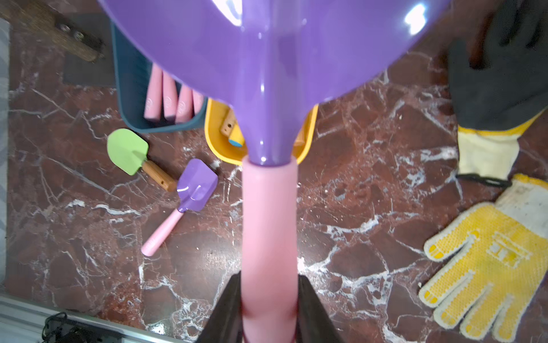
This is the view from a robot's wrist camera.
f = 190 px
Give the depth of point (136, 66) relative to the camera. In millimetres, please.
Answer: Its depth is about 360 mm.
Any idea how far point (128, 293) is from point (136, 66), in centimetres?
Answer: Roughly 43.3 cm.
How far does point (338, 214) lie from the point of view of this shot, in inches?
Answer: It's roughly 13.0 in from the lens.
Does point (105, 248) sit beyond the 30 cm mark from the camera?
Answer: Yes.
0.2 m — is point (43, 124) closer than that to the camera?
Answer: No.
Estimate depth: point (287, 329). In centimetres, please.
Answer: Looks like 7.5 cm.
